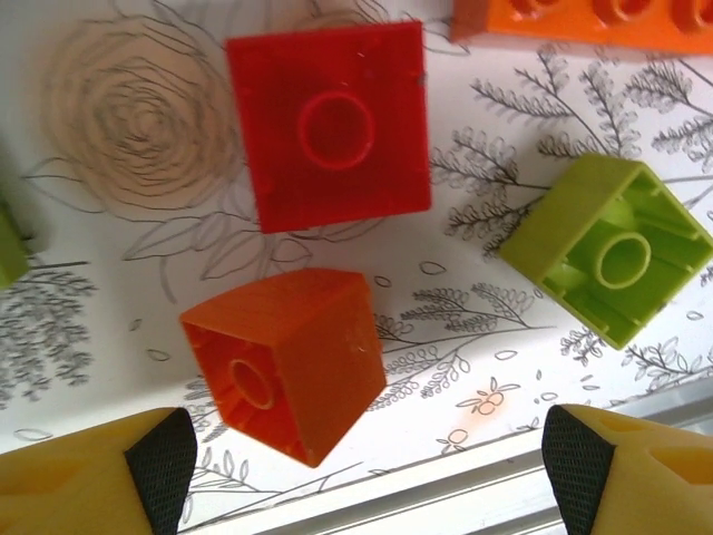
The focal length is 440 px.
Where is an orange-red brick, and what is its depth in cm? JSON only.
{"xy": [284, 362], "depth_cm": 7.9}
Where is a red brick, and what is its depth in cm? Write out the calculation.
Position in the image: (331, 123)
Edges: (323, 29), (345, 221)
Size in pixels = √((345 − 323)² + (221 − 29)²) = 193 px
True size ≈ 3.1 cm
Depth = focal length × true size ÷ size in pixels = 440 × 3.1 ÷ 193 = 7.1 cm
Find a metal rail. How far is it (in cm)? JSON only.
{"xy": [446, 502], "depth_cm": 14.4}
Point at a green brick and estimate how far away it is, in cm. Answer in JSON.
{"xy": [607, 247], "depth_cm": 9.2}
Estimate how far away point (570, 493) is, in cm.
8.3
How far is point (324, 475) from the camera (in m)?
0.131
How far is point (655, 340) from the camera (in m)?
0.132
